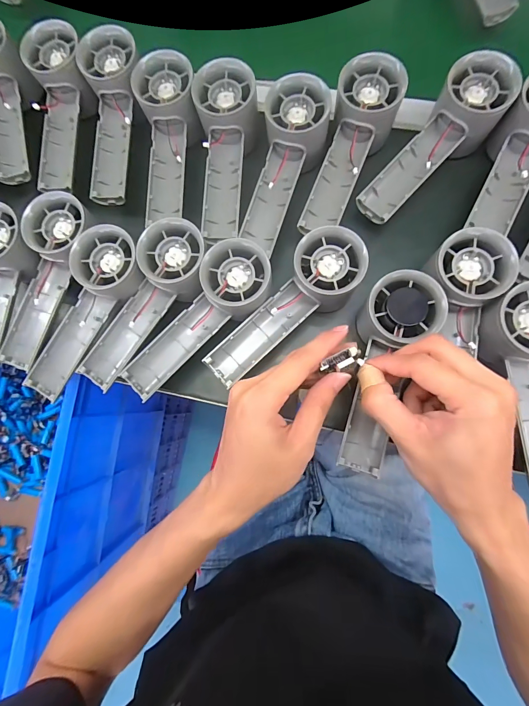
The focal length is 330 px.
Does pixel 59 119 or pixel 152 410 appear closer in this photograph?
pixel 59 119

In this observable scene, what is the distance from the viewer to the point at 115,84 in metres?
0.313

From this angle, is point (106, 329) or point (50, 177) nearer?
point (106, 329)

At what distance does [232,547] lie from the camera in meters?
0.425

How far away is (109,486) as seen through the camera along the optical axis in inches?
21.75

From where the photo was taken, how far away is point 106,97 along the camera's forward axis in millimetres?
323

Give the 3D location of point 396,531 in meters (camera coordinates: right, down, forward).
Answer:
(0.159, 0.215, 0.395)

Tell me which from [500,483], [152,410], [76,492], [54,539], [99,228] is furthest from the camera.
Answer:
[152,410]

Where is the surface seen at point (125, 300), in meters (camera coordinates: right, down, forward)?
(-0.126, -0.048, 0.296)

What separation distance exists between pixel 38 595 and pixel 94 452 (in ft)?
0.589

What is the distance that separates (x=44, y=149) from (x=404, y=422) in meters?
0.415

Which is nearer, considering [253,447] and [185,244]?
[253,447]

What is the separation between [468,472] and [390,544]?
25.5cm

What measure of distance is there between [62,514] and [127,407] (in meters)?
0.181

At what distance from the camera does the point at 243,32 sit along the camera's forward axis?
1.472 ft

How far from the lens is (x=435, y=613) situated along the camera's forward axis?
36.1 cm

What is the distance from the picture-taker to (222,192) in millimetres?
314

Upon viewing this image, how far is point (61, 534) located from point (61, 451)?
12.9 cm

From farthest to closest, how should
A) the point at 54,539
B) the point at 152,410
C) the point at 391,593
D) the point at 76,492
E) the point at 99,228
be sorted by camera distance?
the point at 152,410 → the point at 76,492 → the point at 54,539 → the point at 391,593 → the point at 99,228

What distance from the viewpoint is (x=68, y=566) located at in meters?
0.468

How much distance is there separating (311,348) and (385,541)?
1.004ft

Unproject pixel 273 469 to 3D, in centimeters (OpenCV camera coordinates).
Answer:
(0.6, 7.7, 21.6)

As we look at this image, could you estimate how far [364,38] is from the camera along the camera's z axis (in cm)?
43.6
